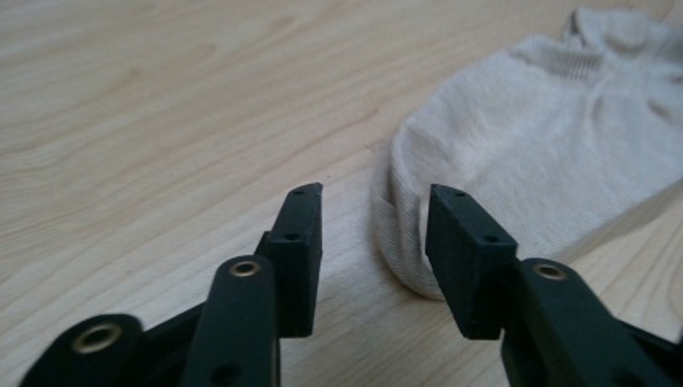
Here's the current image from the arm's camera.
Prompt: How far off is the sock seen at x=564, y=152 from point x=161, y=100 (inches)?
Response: About 7.2 inches.

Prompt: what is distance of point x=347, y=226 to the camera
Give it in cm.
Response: Looks like 13.4 centimetres.

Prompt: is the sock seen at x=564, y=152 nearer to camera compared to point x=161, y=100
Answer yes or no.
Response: yes

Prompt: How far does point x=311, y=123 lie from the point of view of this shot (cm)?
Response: I'd estimate 16.5 centimetres.

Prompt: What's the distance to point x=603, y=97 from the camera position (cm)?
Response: 15.6 centimetres or so.

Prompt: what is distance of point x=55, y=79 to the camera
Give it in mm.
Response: The depth is 186 millimetres.

